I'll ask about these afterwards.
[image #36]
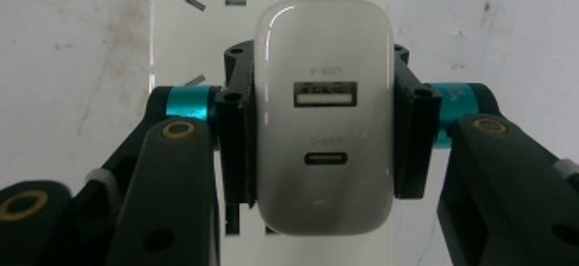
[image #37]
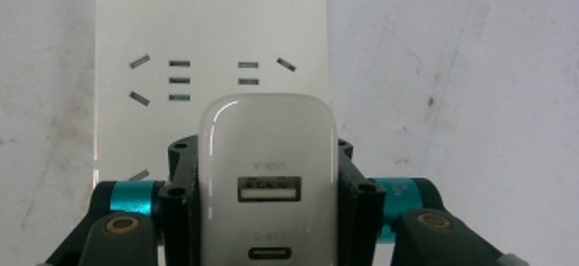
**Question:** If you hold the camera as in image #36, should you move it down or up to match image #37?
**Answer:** up

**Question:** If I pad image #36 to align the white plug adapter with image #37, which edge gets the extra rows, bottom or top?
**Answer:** top

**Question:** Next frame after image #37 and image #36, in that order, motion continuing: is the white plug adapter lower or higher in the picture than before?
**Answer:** higher

